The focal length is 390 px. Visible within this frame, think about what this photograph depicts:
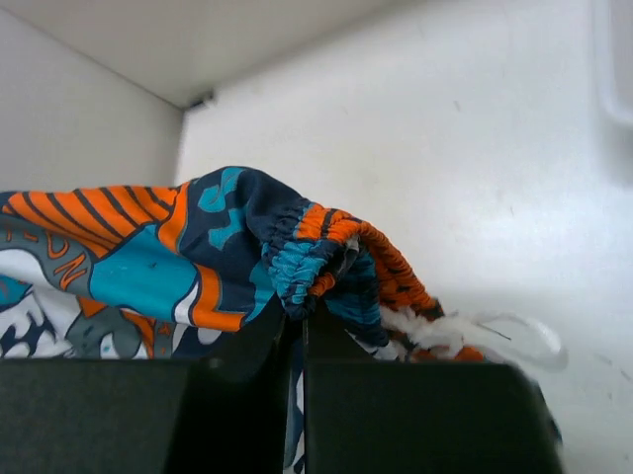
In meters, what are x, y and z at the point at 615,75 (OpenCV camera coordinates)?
(0.351, -0.197, 0.450)

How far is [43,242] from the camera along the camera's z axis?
0.196m

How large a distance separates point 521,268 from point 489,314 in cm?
7.0

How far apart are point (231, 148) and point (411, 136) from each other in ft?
1.458

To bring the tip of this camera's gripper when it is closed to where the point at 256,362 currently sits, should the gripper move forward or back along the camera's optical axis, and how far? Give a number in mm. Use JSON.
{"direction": "back", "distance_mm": 78}

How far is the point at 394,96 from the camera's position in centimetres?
64.3

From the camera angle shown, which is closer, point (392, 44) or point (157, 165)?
point (392, 44)

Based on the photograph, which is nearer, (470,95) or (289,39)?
(470,95)

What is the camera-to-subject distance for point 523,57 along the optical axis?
52.7cm

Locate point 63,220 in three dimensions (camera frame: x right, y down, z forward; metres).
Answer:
(-0.121, -0.011, 0.183)

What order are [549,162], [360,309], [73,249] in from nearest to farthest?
[360,309] < [73,249] < [549,162]

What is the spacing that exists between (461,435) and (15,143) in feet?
3.233

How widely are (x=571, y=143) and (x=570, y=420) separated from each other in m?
0.320

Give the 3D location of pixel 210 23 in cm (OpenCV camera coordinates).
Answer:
(-20.5, -42.3, 73.7)

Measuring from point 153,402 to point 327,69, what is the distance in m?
0.803

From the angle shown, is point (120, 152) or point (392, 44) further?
point (120, 152)

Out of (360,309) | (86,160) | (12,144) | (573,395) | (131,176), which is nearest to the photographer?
(360,309)

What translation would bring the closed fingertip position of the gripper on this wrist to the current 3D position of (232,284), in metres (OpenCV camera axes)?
(-0.027, 0.000, 0.004)

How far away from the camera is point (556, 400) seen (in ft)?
1.390

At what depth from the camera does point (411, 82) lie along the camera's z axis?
62.8 cm

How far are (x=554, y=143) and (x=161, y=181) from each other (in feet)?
2.930

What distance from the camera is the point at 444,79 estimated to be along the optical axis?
0.593 m

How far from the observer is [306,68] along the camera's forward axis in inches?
31.16

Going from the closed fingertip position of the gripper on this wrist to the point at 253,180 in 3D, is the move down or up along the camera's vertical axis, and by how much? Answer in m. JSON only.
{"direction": "up", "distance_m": 0.040}

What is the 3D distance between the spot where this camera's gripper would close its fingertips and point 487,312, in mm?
406

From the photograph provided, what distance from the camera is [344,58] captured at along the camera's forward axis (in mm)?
731

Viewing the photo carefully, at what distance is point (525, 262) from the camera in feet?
1.548
